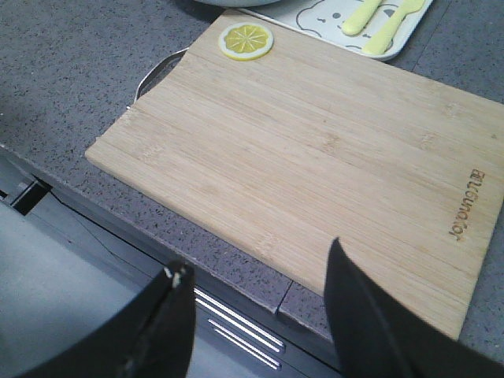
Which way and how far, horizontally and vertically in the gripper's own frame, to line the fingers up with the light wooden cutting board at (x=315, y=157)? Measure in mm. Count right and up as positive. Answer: [53, -30]
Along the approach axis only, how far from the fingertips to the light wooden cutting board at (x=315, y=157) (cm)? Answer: 23
